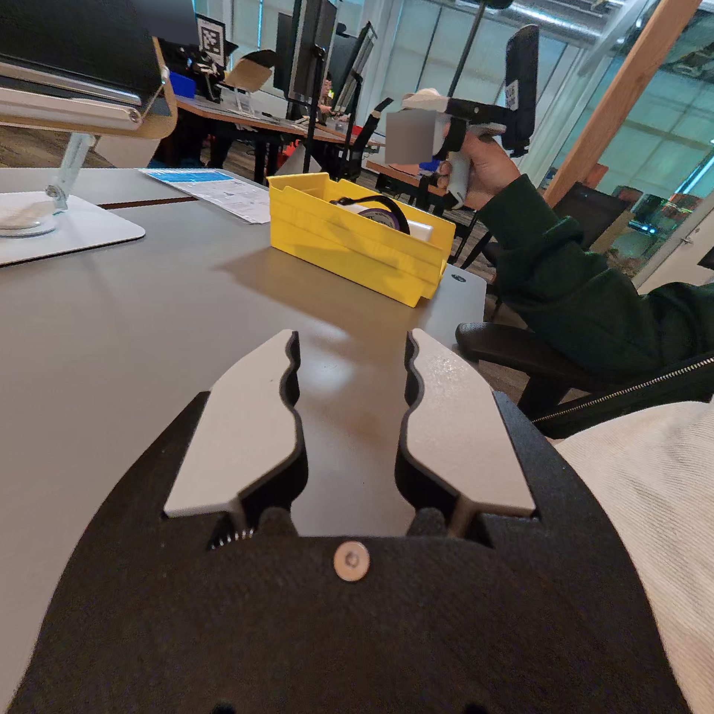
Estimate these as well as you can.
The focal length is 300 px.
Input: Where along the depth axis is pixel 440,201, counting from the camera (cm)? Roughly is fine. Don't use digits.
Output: One hundred sixty-five centimetres
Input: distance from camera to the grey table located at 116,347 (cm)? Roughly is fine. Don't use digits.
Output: Twenty-six centimetres
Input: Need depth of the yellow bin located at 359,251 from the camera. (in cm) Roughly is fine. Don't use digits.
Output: Forty-five centimetres
